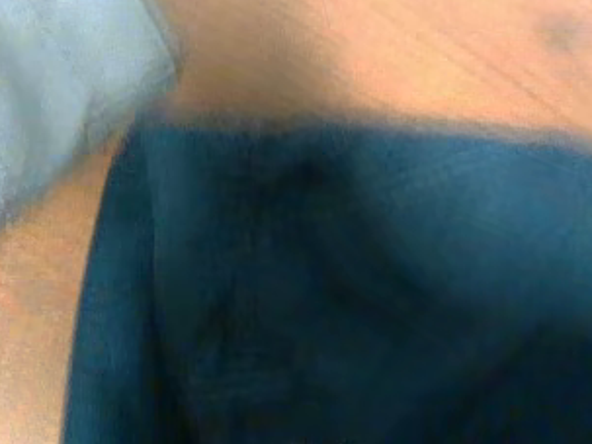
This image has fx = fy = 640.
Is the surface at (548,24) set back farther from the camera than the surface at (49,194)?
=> yes
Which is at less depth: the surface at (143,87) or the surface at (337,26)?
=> surface at (143,87)
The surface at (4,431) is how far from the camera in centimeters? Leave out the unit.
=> 22.9
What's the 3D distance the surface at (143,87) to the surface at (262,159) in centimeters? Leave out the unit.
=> 5.9
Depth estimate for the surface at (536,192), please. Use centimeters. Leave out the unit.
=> 33.3
